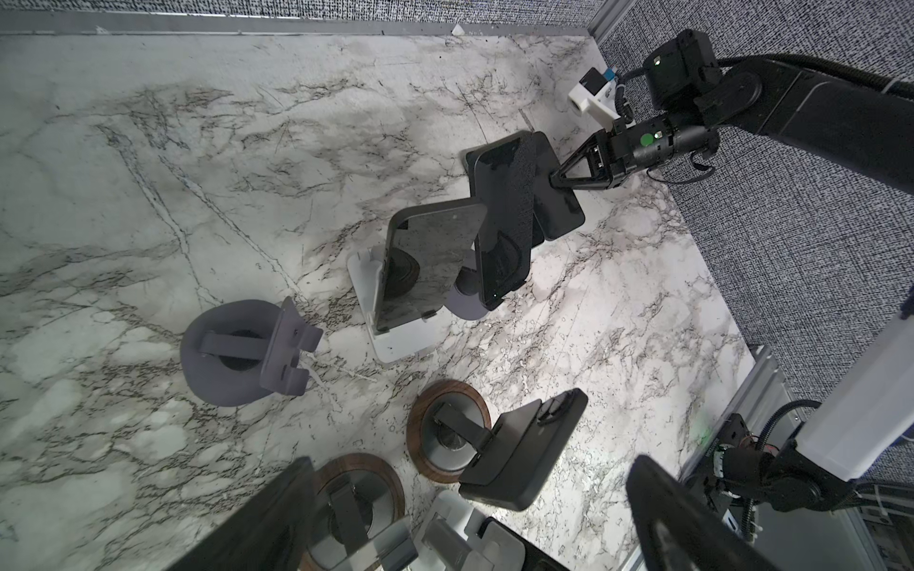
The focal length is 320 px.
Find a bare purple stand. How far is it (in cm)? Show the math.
Location: (245, 341)
Edge pixels: (244, 300), (260, 397)
Span in pixels = √((260 − 244)² + (397 − 300)²) = 98 px
Actual span ≈ 8.2 cm
Depth = focal length × actual span ÷ span in pixels = 320 × 8.2 ÷ 98 = 26.8 cm
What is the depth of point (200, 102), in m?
0.311
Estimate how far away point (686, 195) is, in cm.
69.2
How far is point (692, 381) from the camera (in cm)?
53.2
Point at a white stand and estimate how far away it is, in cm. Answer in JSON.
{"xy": [401, 341], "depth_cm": 33.0}
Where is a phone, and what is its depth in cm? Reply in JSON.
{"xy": [430, 231], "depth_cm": 21.1}
